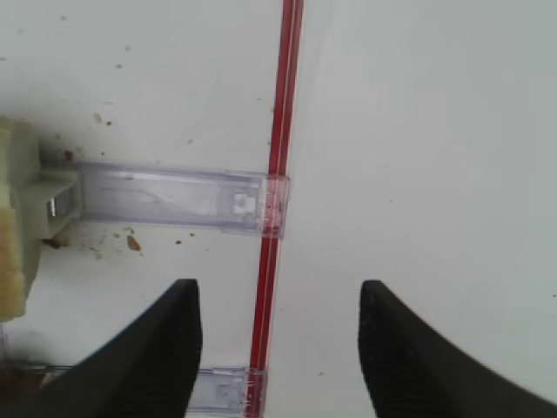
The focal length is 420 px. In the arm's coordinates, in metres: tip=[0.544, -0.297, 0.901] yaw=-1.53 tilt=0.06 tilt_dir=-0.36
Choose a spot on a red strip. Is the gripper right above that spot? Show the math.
Red strip: at (277, 152)
Spot straight below the gripper: (273, 178)
Offset right in the image ≈ 0.002 m
Offset up in the image ≈ 0.015 m
Image right, in the arm's axes = (cos(yaw), sin(yaw)) = (cos(-1.53), sin(-1.53)) = (0.041, -0.999)
Image up, in the arm's axes = (-sin(yaw), cos(yaw)) = (0.999, 0.041)
Move = offset right × image right + offset up × image up = 0.002 × (0.041, -0.999) + 0.015 × (0.999, 0.041) = (0.015, -0.001) m
New position = tip + move = (0.544, -0.297) + (0.015, -0.001) = (0.559, -0.298) m
Distance to move = √(0.015² + (-0.001)²) = 0.015 m
Lined up (within 0.02 m)? 0.015 < 0.02, so yes
